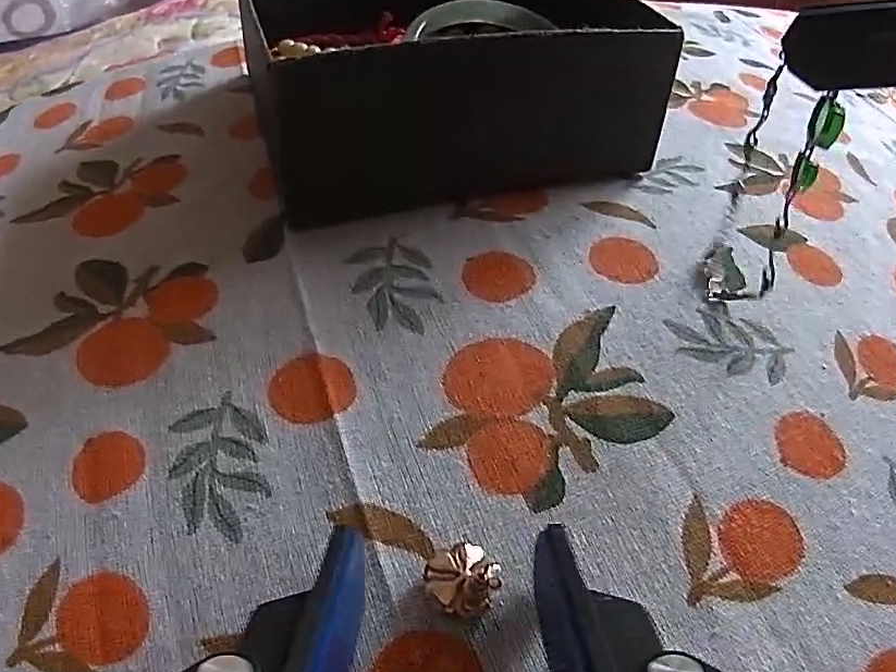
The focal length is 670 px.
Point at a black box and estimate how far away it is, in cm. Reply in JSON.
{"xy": [370, 131], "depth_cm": 17.4}
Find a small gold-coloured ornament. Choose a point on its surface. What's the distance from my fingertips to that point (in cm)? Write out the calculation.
Where the fingertips would meet: at (449, 553), depth ~ 13.1 cm
Small gold-coloured ornament: at (461, 578), depth ~ 12.4 cm
Ahead = object depth - fingertip depth = 12.4 - 13.1 = -0.7 cm
Right of the fingertips ~ 0.2 cm
Down from the fingertips ~ 0.3 cm
Distance = sqrt(ahead**2 + right**2 + down**2) = sqrt((-0.7)**2 + 0.2**2 + 0.3**2) = 0.8 cm
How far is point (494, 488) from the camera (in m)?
0.14
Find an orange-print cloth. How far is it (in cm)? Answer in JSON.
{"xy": [44, 406], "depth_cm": 14.9}
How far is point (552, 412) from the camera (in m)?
0.16
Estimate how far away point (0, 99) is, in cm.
88.3
